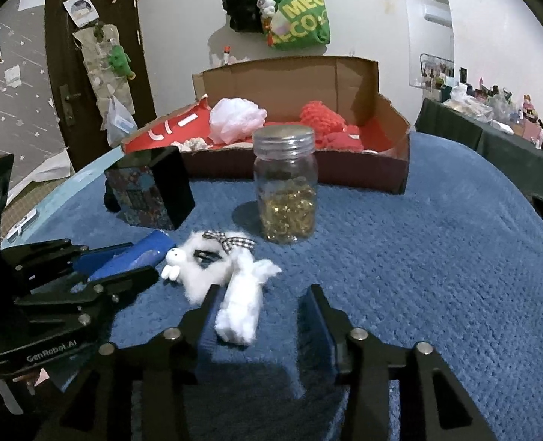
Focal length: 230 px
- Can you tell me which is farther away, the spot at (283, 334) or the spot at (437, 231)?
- the spot at (437, 231)
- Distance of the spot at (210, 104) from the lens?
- roughly 17.9 in
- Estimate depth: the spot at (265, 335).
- roughly 4.3 in
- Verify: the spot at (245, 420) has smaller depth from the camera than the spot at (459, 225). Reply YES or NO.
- YES
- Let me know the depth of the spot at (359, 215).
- roughly 7.3 in
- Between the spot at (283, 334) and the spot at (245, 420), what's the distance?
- roughly 2.0 in
